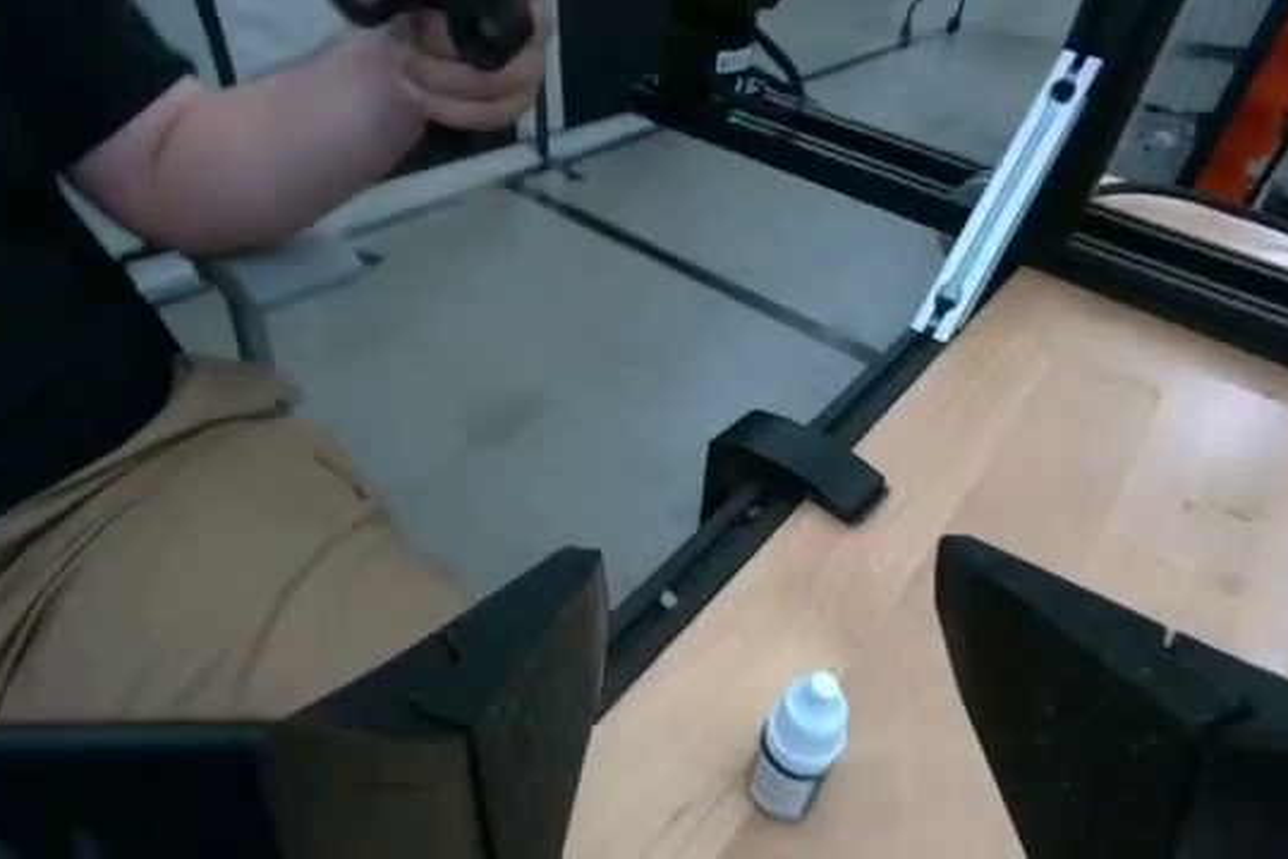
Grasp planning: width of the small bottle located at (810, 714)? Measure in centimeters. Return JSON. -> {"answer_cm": 1.8}
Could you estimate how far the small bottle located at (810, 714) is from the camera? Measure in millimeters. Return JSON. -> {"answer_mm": 168}
